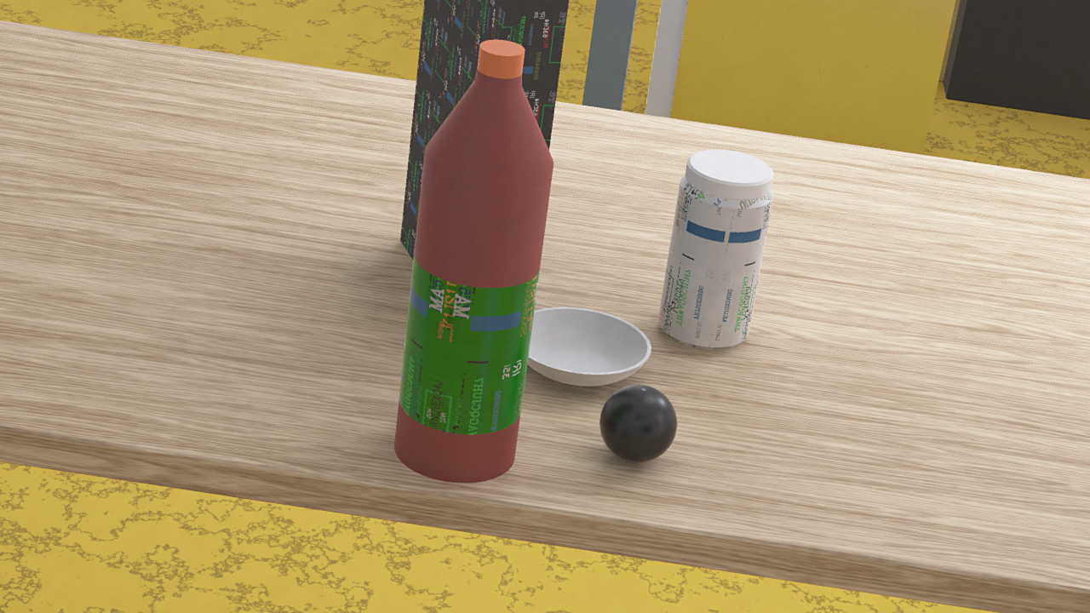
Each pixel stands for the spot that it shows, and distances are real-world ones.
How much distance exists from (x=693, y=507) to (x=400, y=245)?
1.460 feet

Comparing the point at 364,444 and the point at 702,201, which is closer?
the point at 364,444

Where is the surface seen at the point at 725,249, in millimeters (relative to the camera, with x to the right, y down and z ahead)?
(142, -45, 1741)

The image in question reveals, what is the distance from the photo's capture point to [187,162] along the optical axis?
6.553 ft

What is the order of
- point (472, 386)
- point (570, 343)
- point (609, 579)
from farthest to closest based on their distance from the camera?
point (609, 579)
point (570, 343)
point (472, 386)

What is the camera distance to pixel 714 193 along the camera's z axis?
172.6cm

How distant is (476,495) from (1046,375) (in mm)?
543

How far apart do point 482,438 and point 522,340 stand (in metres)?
0.075

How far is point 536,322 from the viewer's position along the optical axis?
1753 mm

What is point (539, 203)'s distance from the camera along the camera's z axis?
148.2 cm

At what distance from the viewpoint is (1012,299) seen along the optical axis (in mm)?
1948

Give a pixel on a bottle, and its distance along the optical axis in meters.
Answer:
(474,278), 1.485 meters

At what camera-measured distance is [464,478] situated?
5.106 feet

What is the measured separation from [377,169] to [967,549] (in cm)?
72.1

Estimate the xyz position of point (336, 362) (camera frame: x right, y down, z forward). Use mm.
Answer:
(-160, 43, 1694)

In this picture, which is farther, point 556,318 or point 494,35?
point 556,318

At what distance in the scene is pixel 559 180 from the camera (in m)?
2.064

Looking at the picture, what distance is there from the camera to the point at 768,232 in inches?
79.31

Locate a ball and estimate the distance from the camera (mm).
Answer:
[638, 423], 1579 mm
